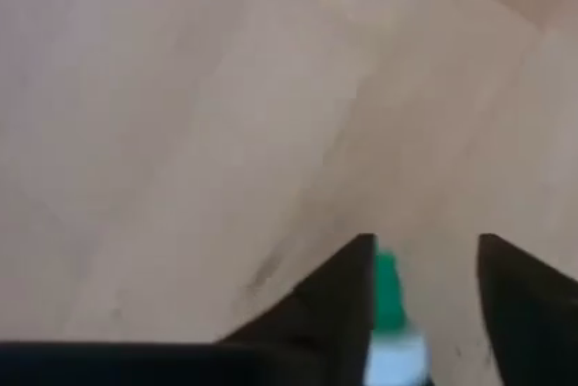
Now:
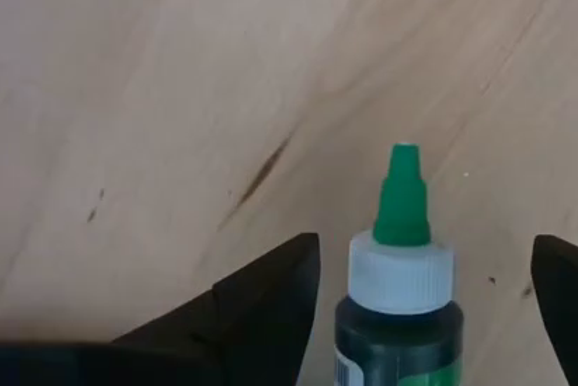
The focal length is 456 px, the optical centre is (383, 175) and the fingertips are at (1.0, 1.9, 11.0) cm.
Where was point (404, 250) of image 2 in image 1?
[390, 339]
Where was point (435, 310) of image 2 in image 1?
out of view
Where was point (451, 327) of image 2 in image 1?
out of view
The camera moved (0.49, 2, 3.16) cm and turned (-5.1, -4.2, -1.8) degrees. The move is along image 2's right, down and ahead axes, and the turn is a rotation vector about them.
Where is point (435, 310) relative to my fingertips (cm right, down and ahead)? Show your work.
Same point in image 1: out of view, so can't triangulate
Depth by eye ≈ 10.5 cm
Right of the camera = (x - centre x) · depth / focal length = (435 - 383) · 10.5 / 456 = 1.2 cm
Down from the camera = (y - centre y) · depth / focal length = (310 - 175) · 10.5 / 456 = 3.1 cm
Offset = (right, down, depth) - fingertips = (1.2, 3.1, 10.5) - (1.0, 1.9, 11.0) = (0.2, 1.2, -0.5) cm
Would the fingertips close on that exact spot? yes
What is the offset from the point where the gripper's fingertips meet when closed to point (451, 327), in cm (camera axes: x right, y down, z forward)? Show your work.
Same point in image 1: out of view, so can't triangulate
Depth by eye ≈ 10.3 cm
Right of the camera = (x - centre x) · depth / focal length = (451 - 383) · 10.3 / 456 = 1.5 cm
Down from the camera = (y - centre y) · depth / focal length = (327 - 175) · 10.3 / 456 = 3.4 cm
Offset = (right, down, depth) - fingertips = (1.5, 3.4, 10.3) - (1.0, 1.9, 11.0) = (0.5, 1.5, -0.7) cm
Would the fingertips close on that exact spot? maybe
